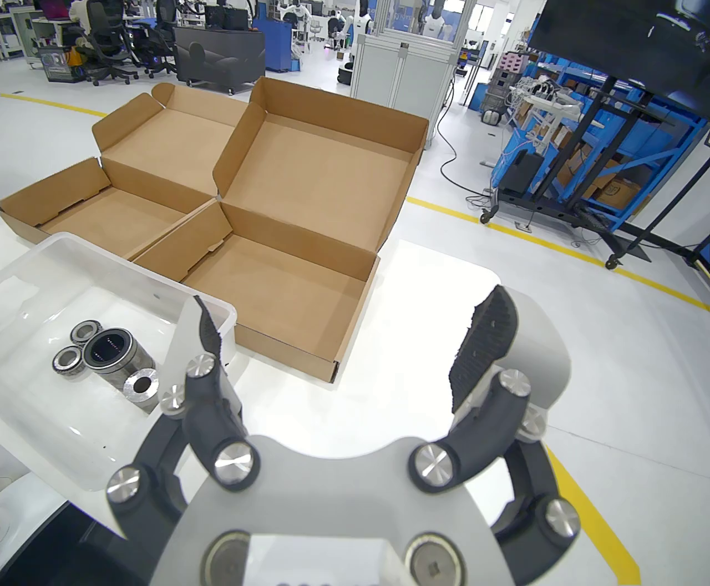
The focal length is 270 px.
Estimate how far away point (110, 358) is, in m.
0.30
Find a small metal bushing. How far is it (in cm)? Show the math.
Location: (114, 354)
Edge pixels: (96, 334), (131, 375)
Apparent size = √((131 − 96)² + (375 − 334)²) = 54 px
True size ≈ 6.2 cm
Distance from the camera = focal length × true size ÷ apparent size = 270 × 6.2 ÷ 54 = 31.0 cm
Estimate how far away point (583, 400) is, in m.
1.05
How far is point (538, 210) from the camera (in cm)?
196.9
